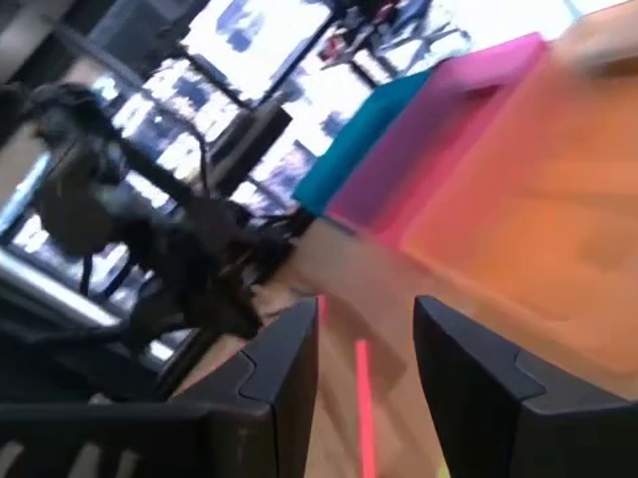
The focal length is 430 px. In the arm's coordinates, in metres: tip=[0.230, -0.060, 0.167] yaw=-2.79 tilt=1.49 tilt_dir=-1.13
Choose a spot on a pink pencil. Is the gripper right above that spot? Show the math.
Pink pencil: pixel (364, 389)
Spot straight below the gripper: below the image
Offset right in the image ≈ -0.150 m
Offset up in the image ≈ 0.189 m
Image right, in the arm's axes = (cos(yaw), sin(yaw)) = (cos(-2.79), sin(-2.79)) = (-0.939, -0.344)
Image up, in the arm's axes = (-sin(yaw), cos(yaw)) = (0.344, -0.939)
Move = offset right × image right + offset up × image up = -0.150 × (-0.939, -0.344) + 0.189 × (0.344, -0.939) = (0.206, -0.126) m
Goal = tip + move = (0.230, -0.060) + (0.206, -0.126) = (0.436, -0.186) m
Distance to move = √(0.206² + (-0.126)²) = 0.241 m
Lined up (within 0.02 m)? 0.241 ≥ 0.02, so no
